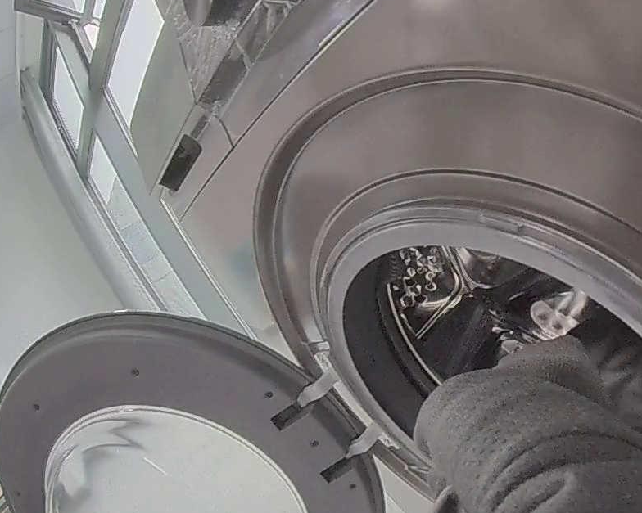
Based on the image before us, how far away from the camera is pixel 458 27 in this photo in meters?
0.146

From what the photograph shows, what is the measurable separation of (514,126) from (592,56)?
0.045 meters

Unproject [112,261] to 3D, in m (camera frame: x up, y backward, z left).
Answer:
(-0.037, -3.641, 1.759)

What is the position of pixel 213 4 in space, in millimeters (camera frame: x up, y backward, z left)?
(132, -218, 65)

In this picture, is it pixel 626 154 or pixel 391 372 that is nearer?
pixel 626 154

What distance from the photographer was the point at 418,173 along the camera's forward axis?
0.697 ft

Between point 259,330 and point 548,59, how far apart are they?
0.415 metres

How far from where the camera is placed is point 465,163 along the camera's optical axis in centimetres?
18.7

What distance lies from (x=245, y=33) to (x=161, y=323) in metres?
0.280

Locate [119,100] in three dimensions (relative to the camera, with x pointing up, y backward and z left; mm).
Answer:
(911, -2558, 1262)

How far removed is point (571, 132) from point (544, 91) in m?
0.019

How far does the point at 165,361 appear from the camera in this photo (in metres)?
0.403

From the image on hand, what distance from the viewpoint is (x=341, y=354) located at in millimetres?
380

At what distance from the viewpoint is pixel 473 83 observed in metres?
0.157

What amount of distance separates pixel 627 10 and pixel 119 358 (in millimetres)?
452

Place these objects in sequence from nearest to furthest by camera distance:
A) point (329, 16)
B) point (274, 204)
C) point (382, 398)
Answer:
point (329, 16), point (274, 204), point (382, 398)

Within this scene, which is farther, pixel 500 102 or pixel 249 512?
pixel 249 512

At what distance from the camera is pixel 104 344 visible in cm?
40.4

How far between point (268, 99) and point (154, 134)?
0.633 feet

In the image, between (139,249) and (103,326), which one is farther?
(139,249)

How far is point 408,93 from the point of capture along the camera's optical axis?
0.605 feet

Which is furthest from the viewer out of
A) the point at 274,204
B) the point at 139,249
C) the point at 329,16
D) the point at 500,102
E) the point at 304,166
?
the point at 139,249

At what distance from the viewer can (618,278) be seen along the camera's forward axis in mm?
150
